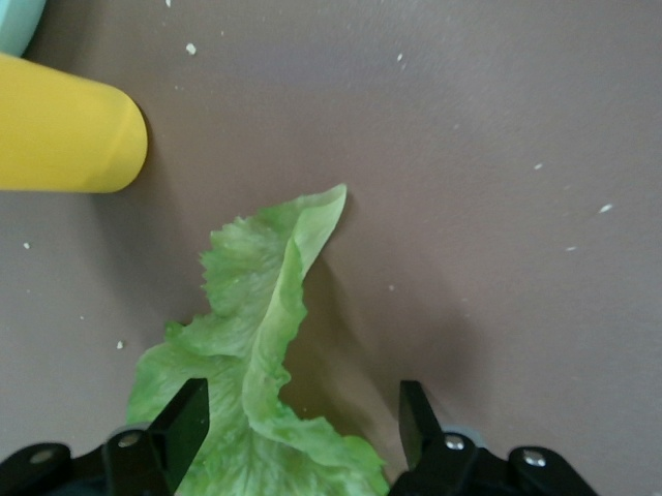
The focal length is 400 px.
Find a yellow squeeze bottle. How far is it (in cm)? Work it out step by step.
Position in the image: (72, 131)
Opposite edges: (73, 75), (73, 190)
Apparent size = 190 - 75 = 115 px
Actual size ≈ 4.3 cm
Distance from the camera = focal length × actual size / apparent size = 400 × 4.3 / 115 = 15.0 cm
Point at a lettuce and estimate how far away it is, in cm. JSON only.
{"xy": [259, 450], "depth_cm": 16.3}
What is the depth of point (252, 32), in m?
0.155
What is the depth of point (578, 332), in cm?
13.0
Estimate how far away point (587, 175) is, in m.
0.124
